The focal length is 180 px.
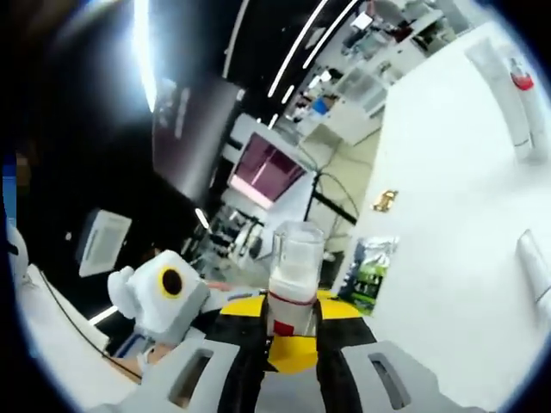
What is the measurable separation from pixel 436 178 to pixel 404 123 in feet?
1.04

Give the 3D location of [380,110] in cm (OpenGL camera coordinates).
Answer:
(94.9, 107.5, -146.1)

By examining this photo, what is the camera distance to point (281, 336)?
0.347 ft

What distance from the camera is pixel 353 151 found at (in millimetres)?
2692

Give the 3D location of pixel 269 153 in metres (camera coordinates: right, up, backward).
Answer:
(-0.058, 0.200, -0.561)

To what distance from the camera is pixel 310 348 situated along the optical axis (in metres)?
0.09

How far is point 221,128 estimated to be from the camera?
0.47m

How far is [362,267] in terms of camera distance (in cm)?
34.9

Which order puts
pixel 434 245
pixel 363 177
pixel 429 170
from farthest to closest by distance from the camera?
pixel 363 177 > pixel 429 170 > pixel 434 245

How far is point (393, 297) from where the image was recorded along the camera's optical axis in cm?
23.9

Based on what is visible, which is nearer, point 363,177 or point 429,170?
point 429,170

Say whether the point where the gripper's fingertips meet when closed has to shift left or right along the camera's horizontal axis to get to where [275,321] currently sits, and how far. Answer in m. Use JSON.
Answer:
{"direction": "left", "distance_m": 0.019}

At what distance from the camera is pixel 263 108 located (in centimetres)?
419.2

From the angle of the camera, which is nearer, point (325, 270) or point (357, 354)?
point (357, 354)

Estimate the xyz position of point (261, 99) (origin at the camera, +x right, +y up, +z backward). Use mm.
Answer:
(-676, 3049, -4045)

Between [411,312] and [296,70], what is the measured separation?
518.8cm

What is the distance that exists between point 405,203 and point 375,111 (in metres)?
1.69

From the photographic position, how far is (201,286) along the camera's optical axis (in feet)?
0.51

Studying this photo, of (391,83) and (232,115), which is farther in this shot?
(391,83)

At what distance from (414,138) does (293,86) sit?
4.77m

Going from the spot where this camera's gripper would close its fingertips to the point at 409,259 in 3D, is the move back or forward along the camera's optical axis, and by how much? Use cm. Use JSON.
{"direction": "forward", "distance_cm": 12.5}

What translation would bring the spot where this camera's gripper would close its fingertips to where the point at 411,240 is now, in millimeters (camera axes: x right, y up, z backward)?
(211, 11, -140)

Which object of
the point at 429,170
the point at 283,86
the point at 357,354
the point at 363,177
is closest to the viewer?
the point at 357,354

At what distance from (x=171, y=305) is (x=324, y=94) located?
2940mm

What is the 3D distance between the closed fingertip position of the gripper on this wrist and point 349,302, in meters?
0.25

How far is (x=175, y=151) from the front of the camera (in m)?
0.59

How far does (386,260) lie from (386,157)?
1.098 ft
